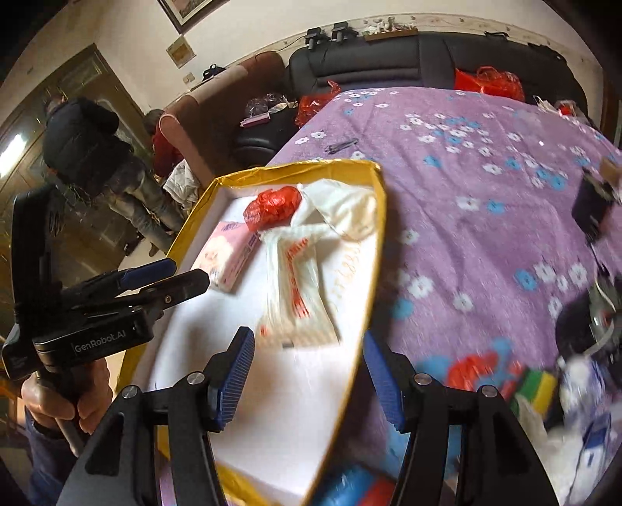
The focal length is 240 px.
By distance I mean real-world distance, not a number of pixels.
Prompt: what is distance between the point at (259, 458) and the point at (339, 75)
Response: I get 155.3 cm.

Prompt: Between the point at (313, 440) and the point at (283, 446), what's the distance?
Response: Roughly 2.6 cm in a straight line.

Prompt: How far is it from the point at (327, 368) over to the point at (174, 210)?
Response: ~167.0 cm

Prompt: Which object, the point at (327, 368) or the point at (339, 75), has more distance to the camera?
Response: It would be the point at (339, 75).

